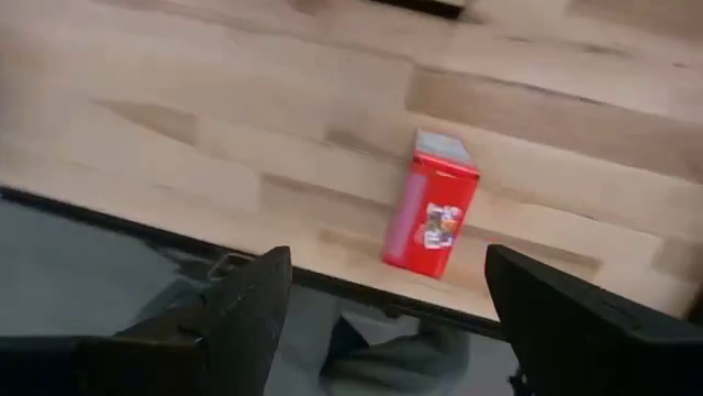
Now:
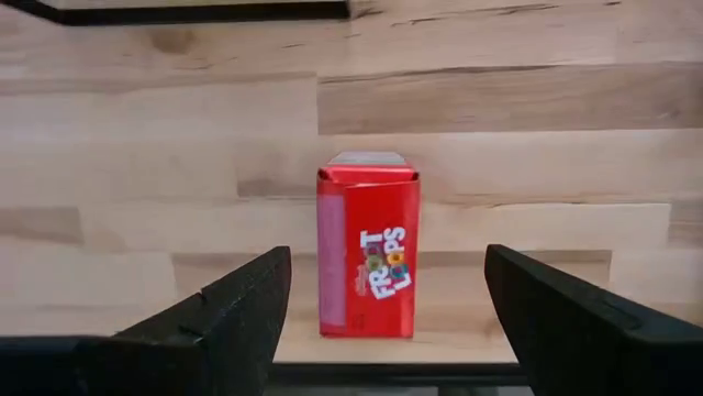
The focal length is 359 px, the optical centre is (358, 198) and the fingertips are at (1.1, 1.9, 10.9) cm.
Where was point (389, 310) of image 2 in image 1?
[431, 258]
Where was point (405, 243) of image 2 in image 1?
[456, 219]
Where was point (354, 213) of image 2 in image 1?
[431, 191]
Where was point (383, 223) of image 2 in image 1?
[446, 202]
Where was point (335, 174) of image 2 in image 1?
[424, 161]
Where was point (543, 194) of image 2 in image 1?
[565, 203]
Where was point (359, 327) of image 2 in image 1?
[409, 263]
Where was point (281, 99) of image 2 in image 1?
[381, 73]
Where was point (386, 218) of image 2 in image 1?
[449, 199]
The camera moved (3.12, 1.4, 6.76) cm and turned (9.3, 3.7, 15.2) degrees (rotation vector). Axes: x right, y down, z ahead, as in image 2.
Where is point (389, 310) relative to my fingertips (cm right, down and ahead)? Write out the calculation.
Same point in image 1: (431, 258)
Lens distortion: small
Corrected for the turn = (431, 258) rotated by (-9.3, -3.7, -15.2) degrees = (431, 299)
Parallax in x = 431 - 389 = 42 px
Pixels from centre = 431 - 358 = 73 px
Depth = (focal length · move right - pixels from centre · move ahead) / parallax = (359 · 3.12 - 73 · 6.76) / 42 = (1120.08 - 493.48) / 42 = 626.6 / 42 = 14.9 cm
Right of the camera = (x - centre x) · depth / focal length = (389 - 358) · 14.9 / 359 = 1.3 cm
Down from the camera = (y - centre y) · depth / focal length = (310 - 198) · 14.9 / 359 = 4.6 cm
Offset = (right, down, depth) - fingertips = (1.3, 4.6, 14.9) - (1.1, 1.9, 10.9) = (0.2, 2.7, 4.0) cm
If I closed now, would that point be between the fingertips? no
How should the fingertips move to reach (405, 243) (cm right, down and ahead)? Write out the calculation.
Same point in image 1: (456, 219)
Lens distortion: small
Corrected for the turn = (456, 219) rotated by (-9.3, -3.7, -15.2) degrees = (443, 253)
Parallax in x = 443 - 405 = 38 px
Pixels from centre = 443 - 358 = 85 px
Depth = (focal length · move right - pixels from centre · move ahead) / parallax = (359 · 3.12 - 85 · 6.76) / 38 = (1120.08 - 574.6) / 38 = 545.48 / 38 = 14.4 cm
Right of the camera = (x - centre x) · depth / focal length = (405 - 358) · 14.4 / 359 = 1.9 cm
Down from the camera = (y - centre y) · depth / focal length = (243 - 198) · 14.4 / 359 = 1.8 cm
Offset = (right, down, depth) - fingertips = (1.9, 1.8, 14.4) - (1.1, 1.9, 10.9) = (0.8, -0.1, 3.5) cm
If I closed now, would that point be between the fingertips? no
